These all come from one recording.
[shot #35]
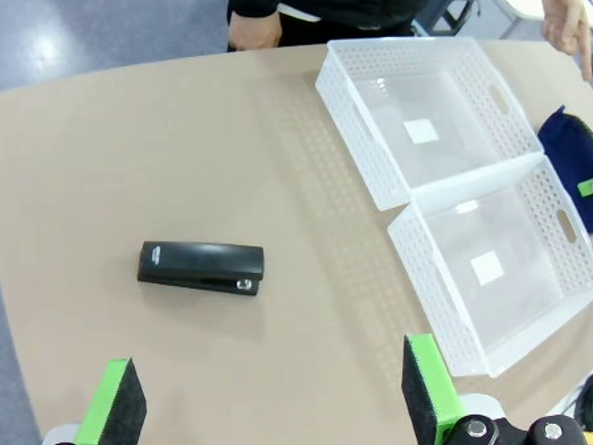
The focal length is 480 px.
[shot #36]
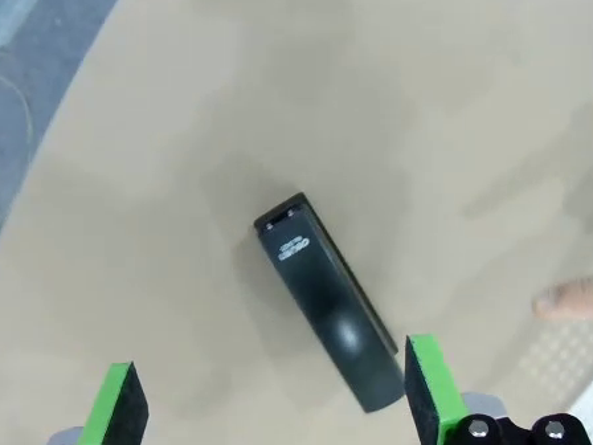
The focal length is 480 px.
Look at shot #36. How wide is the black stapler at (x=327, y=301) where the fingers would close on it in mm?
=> The real width of the black stapler at (x=327, y=301) is roughly 31 millimeters.
